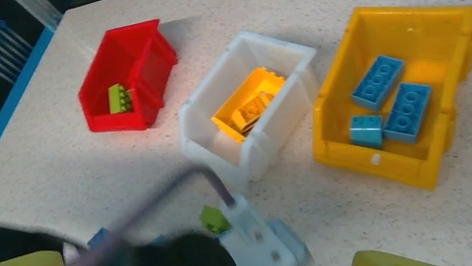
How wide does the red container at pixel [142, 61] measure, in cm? 13.5 cm.
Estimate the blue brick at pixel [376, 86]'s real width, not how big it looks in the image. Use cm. 3.5 cm.
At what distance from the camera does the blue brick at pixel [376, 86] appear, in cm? 43.4 cm.
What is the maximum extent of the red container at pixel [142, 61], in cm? 19.5 cm.
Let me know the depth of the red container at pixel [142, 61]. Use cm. 57.9 cm.
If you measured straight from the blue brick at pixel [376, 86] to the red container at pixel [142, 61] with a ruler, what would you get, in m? 0.330 m.
